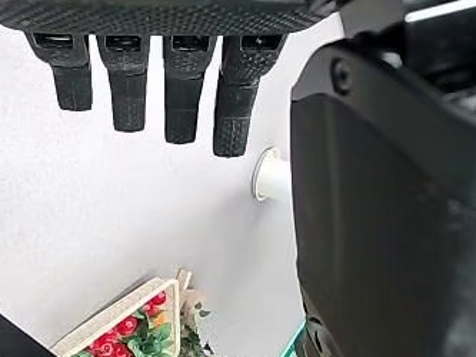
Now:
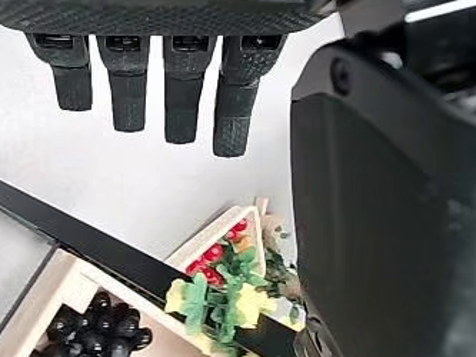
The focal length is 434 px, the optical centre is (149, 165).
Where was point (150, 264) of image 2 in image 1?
[25, 345]
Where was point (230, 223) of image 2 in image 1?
[148, 296]
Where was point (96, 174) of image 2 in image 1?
[8, 230]
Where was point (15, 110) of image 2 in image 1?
out of view
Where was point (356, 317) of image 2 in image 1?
on the gripper
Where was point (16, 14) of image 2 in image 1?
on the gripper
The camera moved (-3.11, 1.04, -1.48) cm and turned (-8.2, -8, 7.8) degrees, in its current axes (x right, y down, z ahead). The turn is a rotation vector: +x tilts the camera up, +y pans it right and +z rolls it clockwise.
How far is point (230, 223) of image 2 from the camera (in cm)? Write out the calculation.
Same point in image 1: (148, 296)
Lens distortion: small
With the camera's turn undone = (148, 296) rotated by (8.2, 8, -7.8) degrees = (221, 227)
Parallax in x = 221 - 230 = -9 px, too small to triangulate
Estimated depth ~ 118.1 cm
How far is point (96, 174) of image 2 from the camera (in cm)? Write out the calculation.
Same point in image 1: (8, 230)
Lens distortion: small
With the camera's turn undone = (8, 230) rotated by (8.2, 8, -7.8) degrees = (79, 180)
Parallax in x = 79 - 96 = -17 px
Pixels from centre = 79 - 149 = -70 px
Depth = (focal length * move right - pixels from centre * move ahead) / parallax = (434 * (-3.11) - (-70) * (-1.48)) / (-17) = (-1349.74 - 103.6) / (-17) = -1453.34 / (-17) = 85.5 cm
